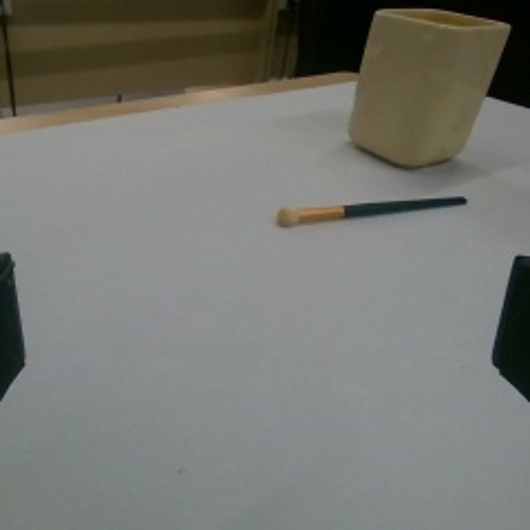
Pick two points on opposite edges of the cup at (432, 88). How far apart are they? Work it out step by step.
True span ≈ 10.0 cm
Edge pixels: (361, 69), (483, 102)
Span in pixels = √((483 − 361)² + (102 − 69)²) = 126 px
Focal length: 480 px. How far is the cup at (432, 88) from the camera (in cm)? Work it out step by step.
Depth = focal length × true span / span in pixels = 480 × 10.0 / 126 = 38.1 cm
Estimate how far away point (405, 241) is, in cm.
31.0
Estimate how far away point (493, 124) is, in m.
0.518
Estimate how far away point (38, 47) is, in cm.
147.9
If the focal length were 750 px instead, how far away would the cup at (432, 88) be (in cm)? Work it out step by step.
Depth = focal length × true span / span in pixels = 750 × 10.0 / 126 = 59.5 cm
